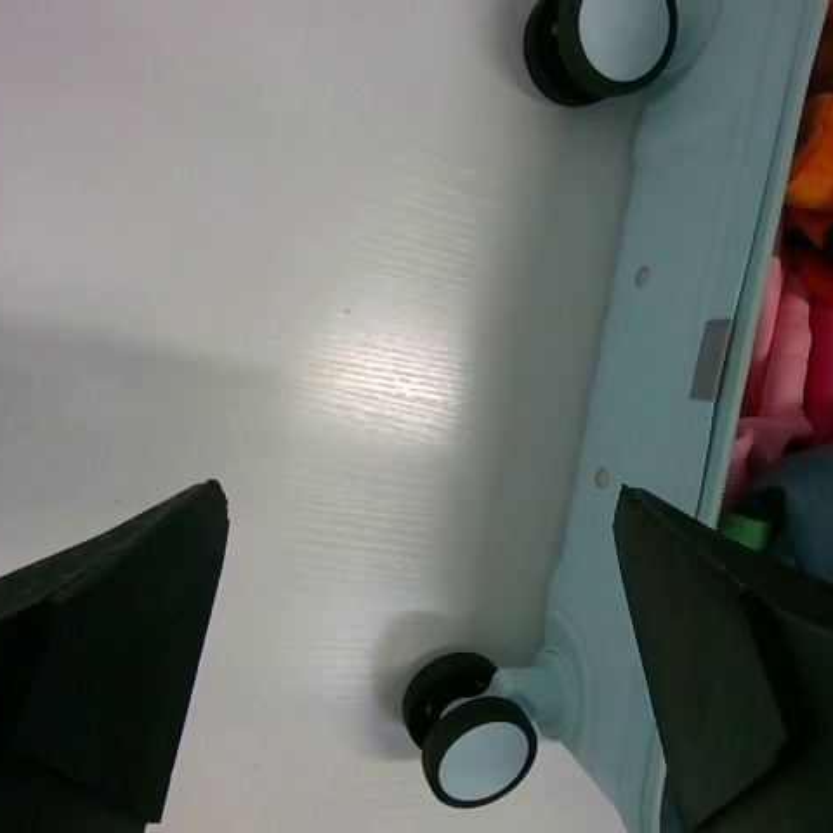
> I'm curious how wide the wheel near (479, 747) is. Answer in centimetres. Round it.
Roughly 5 cm.
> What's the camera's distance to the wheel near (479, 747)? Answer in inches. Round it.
That's 12 in.
